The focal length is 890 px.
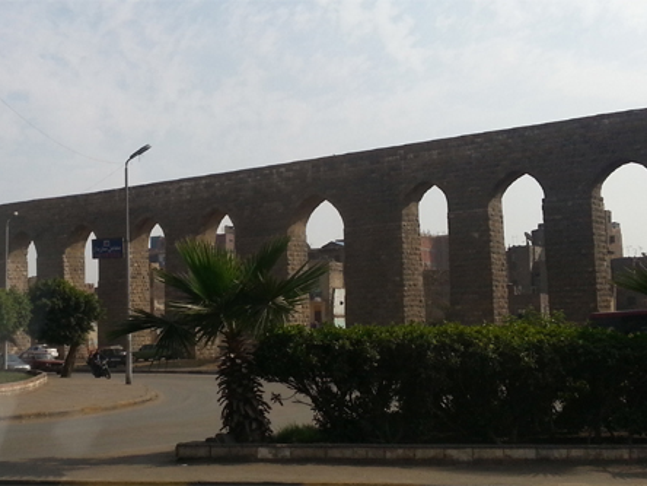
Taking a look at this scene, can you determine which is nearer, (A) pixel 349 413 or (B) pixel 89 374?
(A) pixel 349 413

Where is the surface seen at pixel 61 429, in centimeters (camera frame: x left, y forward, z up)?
(423, 1454, -302)

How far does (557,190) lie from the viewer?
87.9 ft

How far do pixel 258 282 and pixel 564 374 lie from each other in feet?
11.9

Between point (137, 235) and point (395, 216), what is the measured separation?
1255cm

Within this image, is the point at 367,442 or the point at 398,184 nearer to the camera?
the point at 367,442

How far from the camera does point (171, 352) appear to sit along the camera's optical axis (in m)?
10.2

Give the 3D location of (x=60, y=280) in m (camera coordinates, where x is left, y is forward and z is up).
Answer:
(8.49, 29.00, -1.22)

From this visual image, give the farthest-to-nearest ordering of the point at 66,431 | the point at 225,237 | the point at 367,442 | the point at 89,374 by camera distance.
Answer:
the point at 225,237 → the point at 89,374 → the point at 66,431 → the point at 367,442

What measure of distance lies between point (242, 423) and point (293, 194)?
73.5 ft

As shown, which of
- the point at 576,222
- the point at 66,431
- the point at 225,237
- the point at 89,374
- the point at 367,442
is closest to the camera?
the point at 367,442

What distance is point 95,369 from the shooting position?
29.6 metres

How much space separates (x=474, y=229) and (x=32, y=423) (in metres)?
16.4

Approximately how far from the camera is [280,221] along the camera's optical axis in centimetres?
3269

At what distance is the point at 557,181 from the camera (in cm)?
2677

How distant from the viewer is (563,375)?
9.91 meters

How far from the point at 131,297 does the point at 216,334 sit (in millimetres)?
27428

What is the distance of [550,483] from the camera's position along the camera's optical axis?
340 inches

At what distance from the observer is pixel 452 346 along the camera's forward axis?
10.0 metres

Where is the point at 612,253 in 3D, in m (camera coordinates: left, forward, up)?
(-18.61, 56.76, -0.66)

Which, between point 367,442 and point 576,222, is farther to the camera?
point 576,222

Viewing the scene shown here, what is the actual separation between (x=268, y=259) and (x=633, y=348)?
4.28 metres

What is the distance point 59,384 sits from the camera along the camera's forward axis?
80.7 ft
